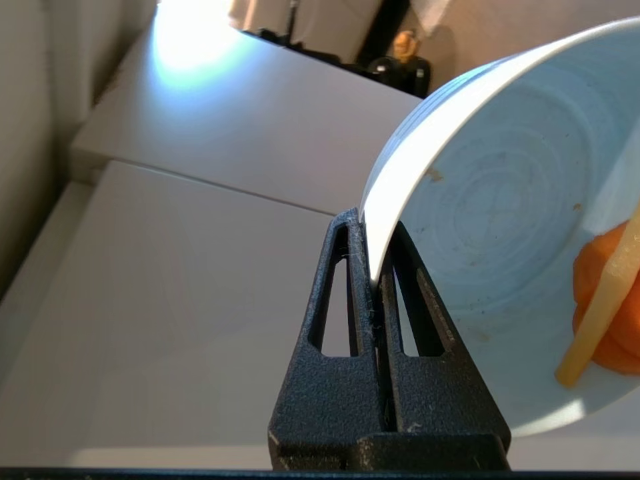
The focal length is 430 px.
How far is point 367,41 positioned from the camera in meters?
2.09

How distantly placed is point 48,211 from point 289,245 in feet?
0.78

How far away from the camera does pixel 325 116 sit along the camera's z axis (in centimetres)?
60.1

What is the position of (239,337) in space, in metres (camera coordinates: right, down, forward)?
(-0.061, 0.074, 0.325)

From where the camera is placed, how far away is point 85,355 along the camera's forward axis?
0.893ft

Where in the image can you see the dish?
(501,219)

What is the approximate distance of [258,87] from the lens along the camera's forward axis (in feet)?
1.90

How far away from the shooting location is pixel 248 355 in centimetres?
31.9

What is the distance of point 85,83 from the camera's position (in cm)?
40.0

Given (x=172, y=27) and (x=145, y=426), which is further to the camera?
(x=172, y=27)

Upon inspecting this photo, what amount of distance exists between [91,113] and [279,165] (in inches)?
7.59

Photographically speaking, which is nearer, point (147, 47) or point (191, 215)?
point (191, 215)

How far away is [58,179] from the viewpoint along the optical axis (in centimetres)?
43.2

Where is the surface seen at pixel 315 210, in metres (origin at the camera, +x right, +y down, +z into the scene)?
(-0.004, -0.031, 0.462)

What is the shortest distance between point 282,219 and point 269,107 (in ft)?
0.65

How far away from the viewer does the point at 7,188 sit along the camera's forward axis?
1.076 feet

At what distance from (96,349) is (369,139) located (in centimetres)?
44.8

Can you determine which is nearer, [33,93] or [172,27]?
[33,93]
